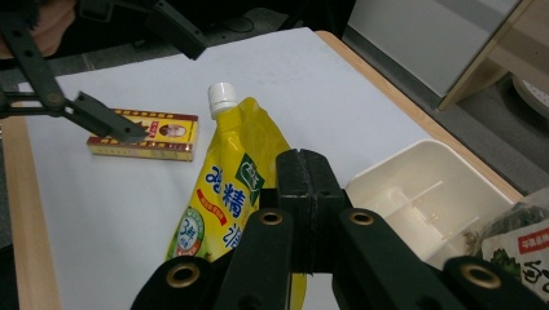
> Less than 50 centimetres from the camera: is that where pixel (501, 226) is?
Yes
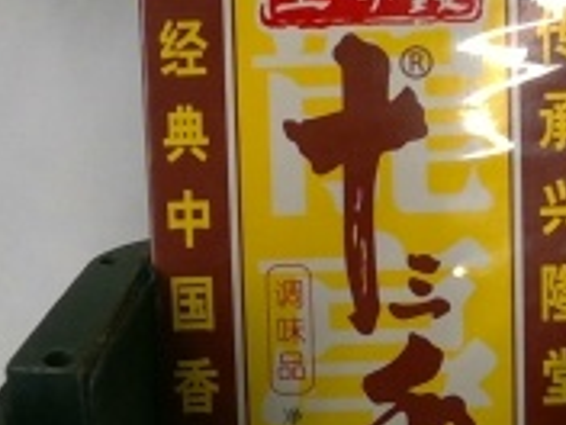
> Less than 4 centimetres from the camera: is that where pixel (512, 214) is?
No
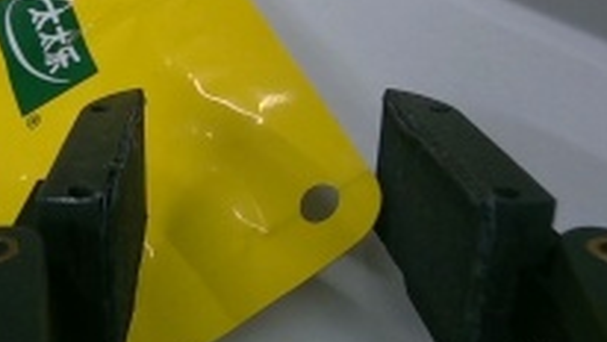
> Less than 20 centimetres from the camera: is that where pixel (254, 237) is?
Yes
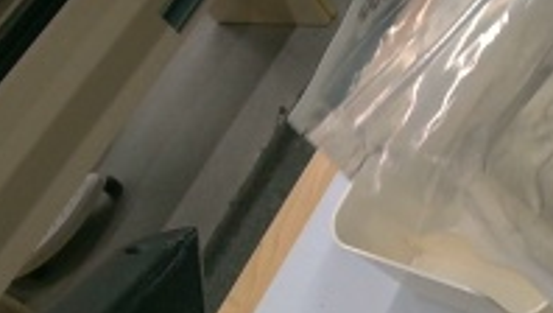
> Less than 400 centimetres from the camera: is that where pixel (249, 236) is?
Yes
